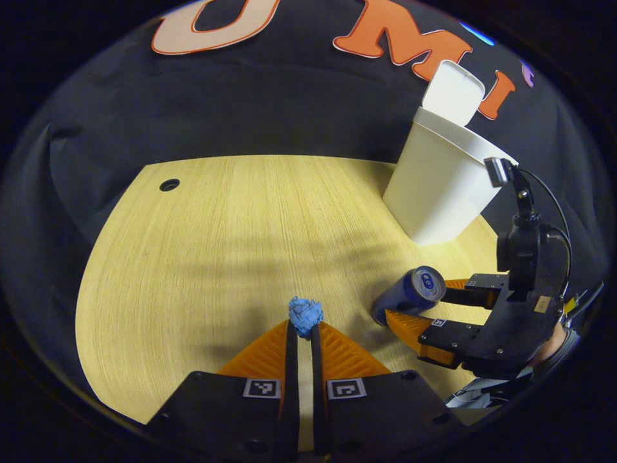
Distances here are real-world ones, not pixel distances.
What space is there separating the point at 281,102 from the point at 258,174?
0.210 meters

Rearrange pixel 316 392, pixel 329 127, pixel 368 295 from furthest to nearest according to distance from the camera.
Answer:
pixel 329 127
pixel 368 295
pixel 316 392

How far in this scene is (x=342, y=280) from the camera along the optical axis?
0.314 m

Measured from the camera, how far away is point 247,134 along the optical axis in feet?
1.484

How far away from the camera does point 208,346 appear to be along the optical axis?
20.6 centimetres

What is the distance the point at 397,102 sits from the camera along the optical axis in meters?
0.406

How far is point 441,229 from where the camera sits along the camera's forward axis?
0.366 metres

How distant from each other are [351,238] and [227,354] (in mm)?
303

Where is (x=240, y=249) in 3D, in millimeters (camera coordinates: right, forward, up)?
(-111, 320, -32)

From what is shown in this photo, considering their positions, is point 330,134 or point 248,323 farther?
point 330,134

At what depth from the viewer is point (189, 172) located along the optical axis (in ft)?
1.442

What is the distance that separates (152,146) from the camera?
39.2 centimetres

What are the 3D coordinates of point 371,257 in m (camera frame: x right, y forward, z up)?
(0.114, 0.355, -0.053)

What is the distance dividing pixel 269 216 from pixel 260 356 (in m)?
0.317

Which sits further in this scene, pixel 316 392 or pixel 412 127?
pixel 412 127

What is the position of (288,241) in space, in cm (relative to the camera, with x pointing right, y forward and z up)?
(-3.4, 35.0, -1.9)

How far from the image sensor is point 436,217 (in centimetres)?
35.1

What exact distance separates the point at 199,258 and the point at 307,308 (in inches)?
9.20

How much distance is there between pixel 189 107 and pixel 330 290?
536mm

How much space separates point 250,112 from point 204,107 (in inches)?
4.54

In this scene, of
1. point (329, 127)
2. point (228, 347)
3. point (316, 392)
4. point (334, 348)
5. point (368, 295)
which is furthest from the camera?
point (329, 127)

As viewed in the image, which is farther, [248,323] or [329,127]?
[329,127]

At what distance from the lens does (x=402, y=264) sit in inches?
13.89
